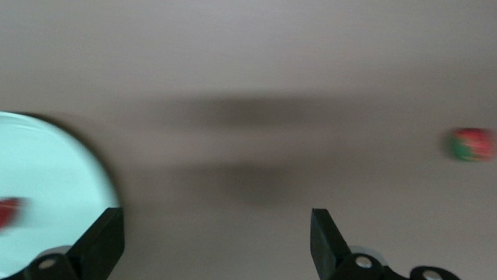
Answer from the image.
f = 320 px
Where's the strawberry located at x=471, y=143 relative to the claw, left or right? Easy: right.
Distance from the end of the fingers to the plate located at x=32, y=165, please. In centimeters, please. roughly 23.3 centimeters
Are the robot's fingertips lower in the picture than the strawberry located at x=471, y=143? Yes.
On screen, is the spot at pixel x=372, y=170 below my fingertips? No.
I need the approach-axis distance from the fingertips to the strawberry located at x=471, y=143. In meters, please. About 0.134 meters.
